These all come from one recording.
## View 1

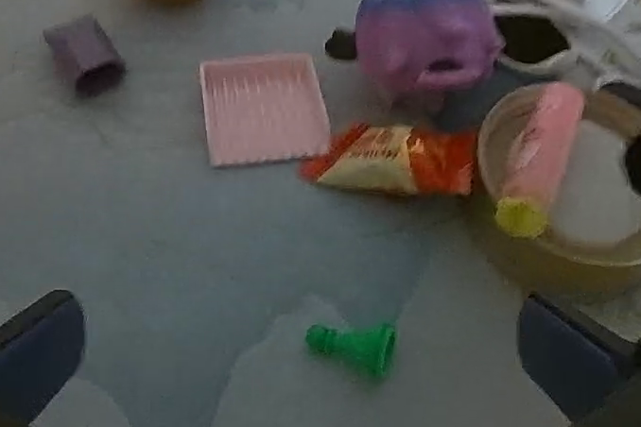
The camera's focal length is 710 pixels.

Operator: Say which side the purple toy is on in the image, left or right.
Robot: right
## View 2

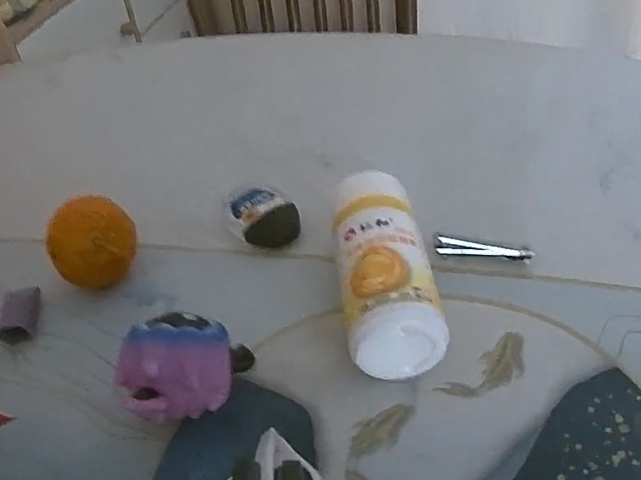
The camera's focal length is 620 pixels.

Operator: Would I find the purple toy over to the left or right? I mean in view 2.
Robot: left
